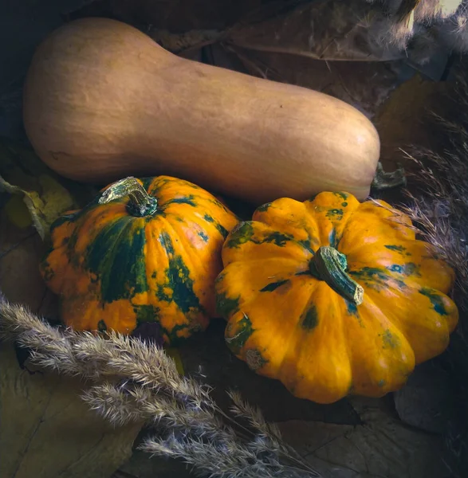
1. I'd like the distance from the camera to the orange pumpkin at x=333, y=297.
38.3 centimetres.
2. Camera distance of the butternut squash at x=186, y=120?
45.9 centimetres.
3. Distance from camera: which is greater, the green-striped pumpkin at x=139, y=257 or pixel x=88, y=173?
Pixel x=88, y=173.
